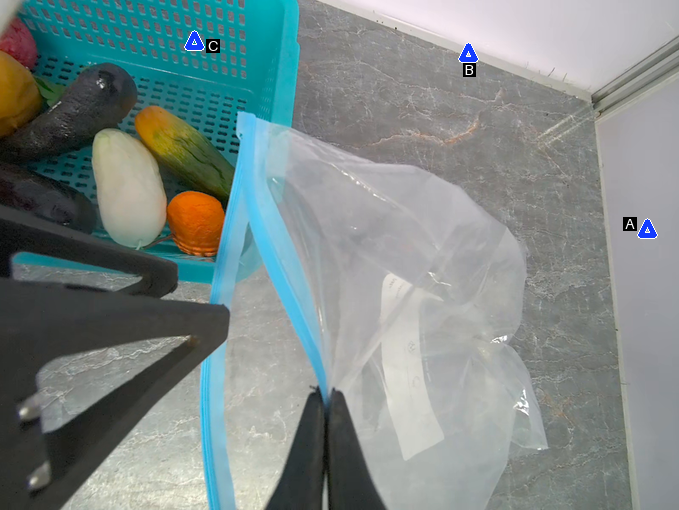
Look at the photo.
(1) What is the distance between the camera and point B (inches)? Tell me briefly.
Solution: Approximately 17.7 inches.
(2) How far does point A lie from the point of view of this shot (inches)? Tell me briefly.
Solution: 16.8 inches or so.
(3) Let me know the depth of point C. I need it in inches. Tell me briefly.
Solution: Close to 11.1 inches.
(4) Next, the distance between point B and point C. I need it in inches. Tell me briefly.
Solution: It's about 15.8 inches.
